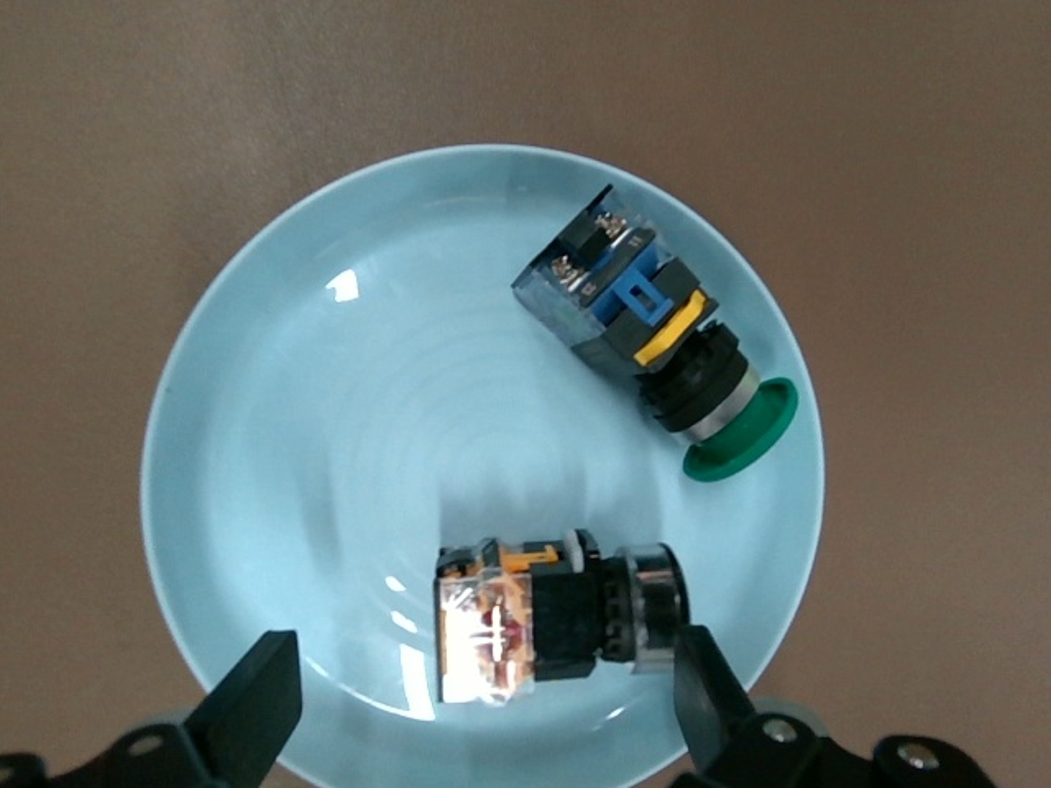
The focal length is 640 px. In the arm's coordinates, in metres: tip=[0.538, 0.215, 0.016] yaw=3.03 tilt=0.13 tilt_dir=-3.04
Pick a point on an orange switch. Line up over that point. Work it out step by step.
Orange switch: at (534, 616)
Going straight down, the gripper lands at: (490, 641)
Gap right in the picture ≈ 0.010 m
Gap up in the picture ≈ 0.007 m
Picture right, in the arm's axes = (cos(yaw), sin(yaw)) = (cos(3.03), sin(3.03)) = (-0.994, 0.111)
Picture up, in the arm's axes = (-sin(yaw), cos(yaw)) = (-0.111, -0.994)
Move = gap right · picture right + gap up · picture up = 0.010 · (-0.994, 0.111) + 0.007 · (-0.111, -0.994) = (-0.011, -0.006) m
Goal = tip + move = (0.538, 0.215) + (-0.011, -0.006) = (0.527, 0.209) m
Distance to move = √((-0.011)² + (-0.006)²) = 0.013 m
Lined up to begin with (within 0.02 m)? 0.013 < 0.02, so yes
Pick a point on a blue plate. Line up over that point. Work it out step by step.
Blue plate: at (296, 444)
Going straight down, the gripper lands at: (490, 641)
Gap right in the picture ≈ -0.052 m
Gap up in the picture ≈ 0.050 m
Picture right, in the arm's axes = (cos(yaw), sin(yaw)) = (cos(3.03), sin(3.03)) = (-0.994, 0.111)
Picture up, in the arm's axes = (-sin(yaw), cos(yaw)) = (-0.111, -0.994)
Move = gap right · picture right + gap up · picture up = -0.052 · (-0.994, 0.111) + 0.050 · (-0.111, -0.994) = (0.046, -0.055) m
Goal = tip + move = (0.538, 0.215) + (0.046, -0.055) = (0.584, 0.160) m
Distance to move = √(0.046² + (-0.055)²) = 0.072 m
Lined up to begin with (within 0.02 m)? 0.072 ≥ 0.02, so no
